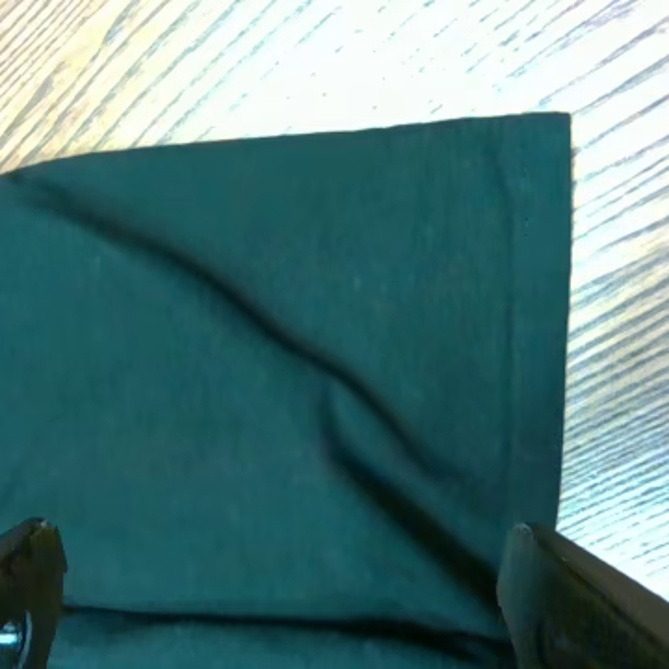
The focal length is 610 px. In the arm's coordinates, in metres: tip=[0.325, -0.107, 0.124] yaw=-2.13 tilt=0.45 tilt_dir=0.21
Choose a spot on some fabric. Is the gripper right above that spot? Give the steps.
Fabric: at (197, 350)
Where the gripper would land: (398, 390)
Error right in the picture ≈ -0.079 m
Error up in the picture ≈ 0.012 m
Picture right, in the arm's axes = (cos(yaw), sin(yaw)) = (cos(-2.13), sin(-2.13)) = (-0.531, -0.848)
Picture up, in the arm's axes = (-sin(yaw), cos(yaw)) = (0.848, -0.531)
Move = error right × picture right + error up × picture up = -0.079 × (-0.531, -0.848) + 0.012 × (0.848, -0.531) = (0.052, 0.061) m
Goal = tip + move = (0.325, -0.107) + (0.052, 0.061) = (0.377, -0.046) m
Length of the move = √(0.052² + 0.061²) = 0.080 m
Lined up (within 0.02 m)? 0.080 ≥ 0.02, so no
